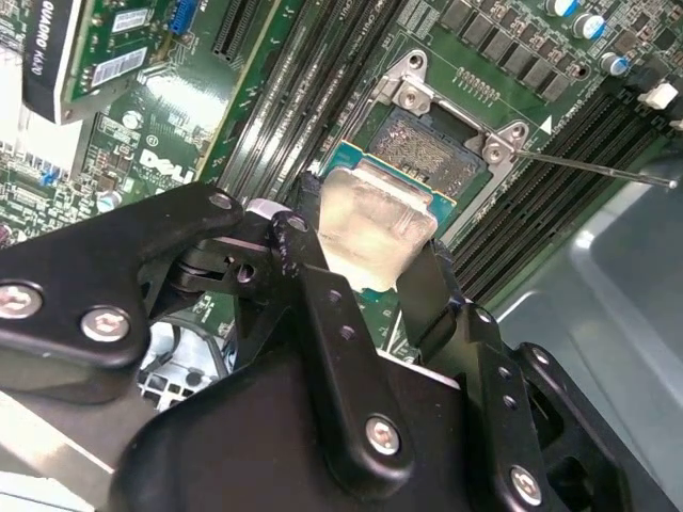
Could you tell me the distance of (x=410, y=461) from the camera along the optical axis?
61 mm

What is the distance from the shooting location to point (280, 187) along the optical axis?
0.201 meters

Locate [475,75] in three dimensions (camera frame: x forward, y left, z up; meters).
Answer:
(0.173, -0.056, 0.073)

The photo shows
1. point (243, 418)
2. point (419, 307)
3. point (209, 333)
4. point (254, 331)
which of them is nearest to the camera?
point (243, 418)

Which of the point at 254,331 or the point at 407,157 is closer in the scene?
the point at 254,331

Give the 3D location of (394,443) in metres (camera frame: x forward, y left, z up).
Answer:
(0.062, -0.008, -0.028)

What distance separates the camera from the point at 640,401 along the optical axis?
6.10 inches

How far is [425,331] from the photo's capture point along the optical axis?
0.129m

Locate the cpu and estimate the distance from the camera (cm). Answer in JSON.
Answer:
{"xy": [374, 219], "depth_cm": 14.4}

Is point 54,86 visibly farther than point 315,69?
No

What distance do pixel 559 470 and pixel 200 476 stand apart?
0.261ft

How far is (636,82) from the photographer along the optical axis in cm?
15.8

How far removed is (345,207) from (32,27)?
9.6cm

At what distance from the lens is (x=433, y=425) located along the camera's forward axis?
7.8 centimetres

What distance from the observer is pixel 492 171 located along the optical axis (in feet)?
0.637

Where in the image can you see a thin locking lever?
[609, 171]

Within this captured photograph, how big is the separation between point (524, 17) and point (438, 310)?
0.393ft

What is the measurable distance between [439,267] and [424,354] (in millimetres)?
31

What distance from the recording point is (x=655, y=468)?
0.142 metres
